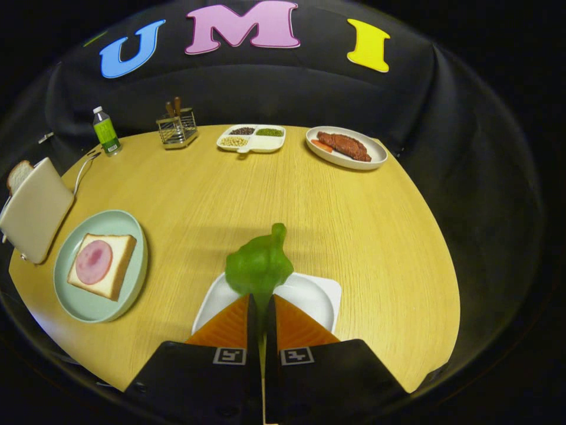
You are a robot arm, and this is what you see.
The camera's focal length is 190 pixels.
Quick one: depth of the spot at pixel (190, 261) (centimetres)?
22.2 cm.

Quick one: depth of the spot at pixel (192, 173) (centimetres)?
36.4 cm.

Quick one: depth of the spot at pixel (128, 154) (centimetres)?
44.1 cm.

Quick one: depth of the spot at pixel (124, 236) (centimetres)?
20.3 cm.

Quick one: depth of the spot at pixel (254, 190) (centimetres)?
32.8 cm.

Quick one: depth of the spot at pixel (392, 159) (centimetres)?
45.2 cm.

